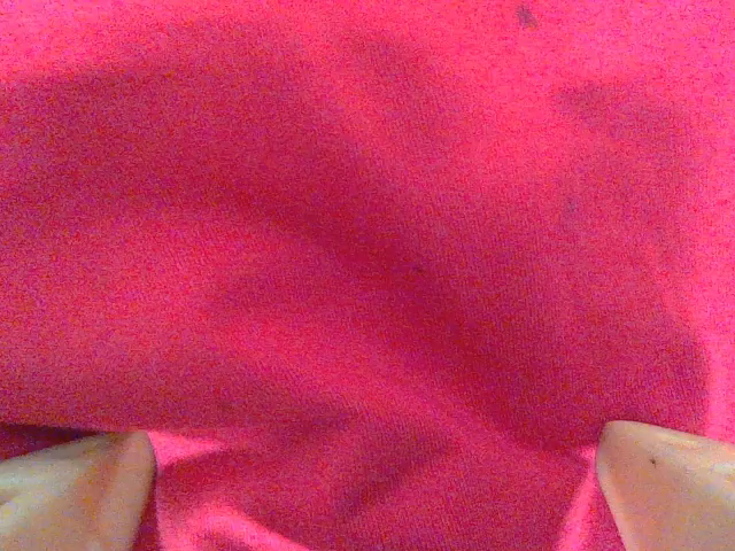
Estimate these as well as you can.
I'd like the distance from the camera to the red cloth at (368, 230). Say it as you would aloud.
ninety-one millimetres

From the red cloth at (368, 230), how far is point (95, 349)? Say it as you would aloud.
fifty-seven millimetres

Let me know the depth of point (322, 170). Say it as you would aloud.
ninety millimetres

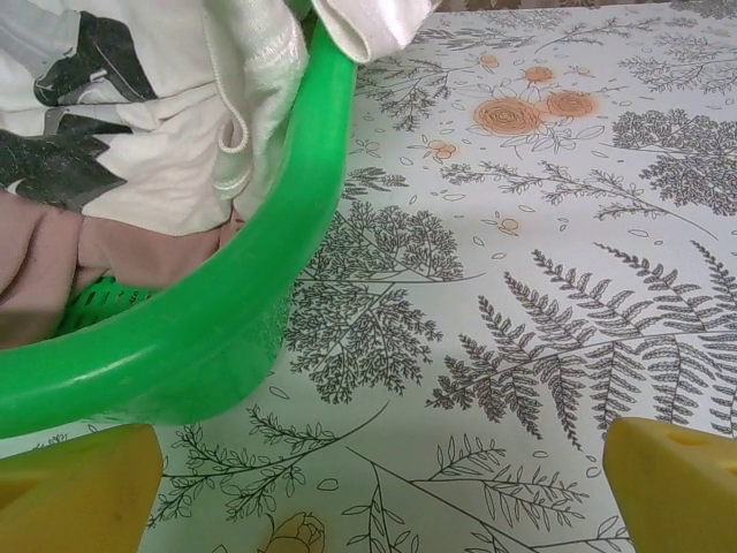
I'd like the distance from the camera to the green basket at (278, 289). Say it as you would aloud.
eighty-six millimetres

From the green basket at (278, 289), how far is point (331, 401)? Say it as you would aloud.
ninety-two millimetres

Let me know the depth of point (105, 59). Say it as you would aloud.
two hundred forty-two millimetres

